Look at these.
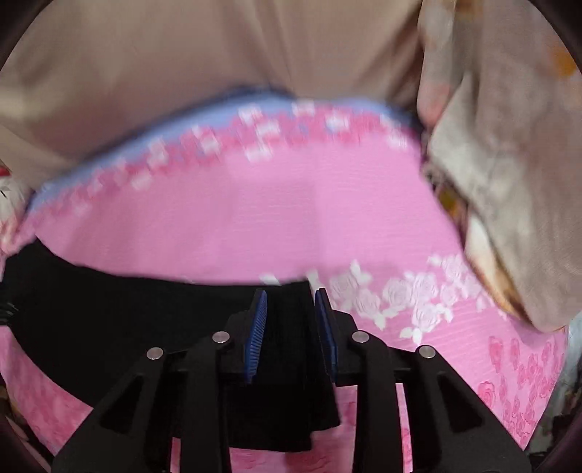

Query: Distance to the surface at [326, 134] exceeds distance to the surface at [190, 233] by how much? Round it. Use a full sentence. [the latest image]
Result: The extra depth of the surface at [326, 134] over the surface at [190, 233] is 8 cm.
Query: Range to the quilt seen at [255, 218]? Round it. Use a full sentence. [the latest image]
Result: The quilt seen at [255, 218] lies at roughly 26 cm from the camera.
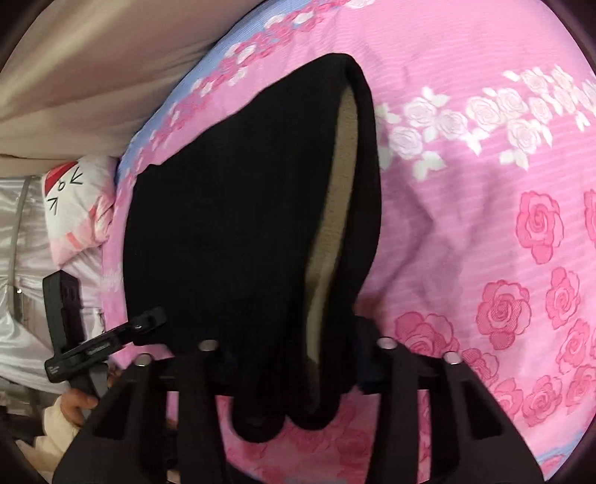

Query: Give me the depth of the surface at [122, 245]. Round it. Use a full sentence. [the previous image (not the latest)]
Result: The distance between the lens and the surface at [122, 245] is 27 cm.
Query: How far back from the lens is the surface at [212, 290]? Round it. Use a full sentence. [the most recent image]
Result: Seen from the camera, the surface at [212, 290] lies at a depth of 18 cm.
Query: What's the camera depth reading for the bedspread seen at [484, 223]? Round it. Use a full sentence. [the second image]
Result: Seen from the camera, the bedspread seen at [484, 223] lies at a depth of 9 cm.
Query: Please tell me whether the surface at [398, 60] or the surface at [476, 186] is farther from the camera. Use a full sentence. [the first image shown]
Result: Between the surface at [398, 60] and the surface at [476, 186], the more distant from the lens is the surface at [398, 60].
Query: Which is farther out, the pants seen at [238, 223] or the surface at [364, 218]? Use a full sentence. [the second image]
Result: Of the pair the pants seen at [238, 223] and the surface at [364, 218], the one farther out is the pants seen at [238, 223].
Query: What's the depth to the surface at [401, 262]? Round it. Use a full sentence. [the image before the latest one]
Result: Along the camera's viewing axis, the surface at [401, 262] is 21 cm out.
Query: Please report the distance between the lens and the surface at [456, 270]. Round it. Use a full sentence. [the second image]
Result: The range from the camera to the surface at [456, 270] is 10 cm.
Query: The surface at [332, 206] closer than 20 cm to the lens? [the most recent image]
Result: yes
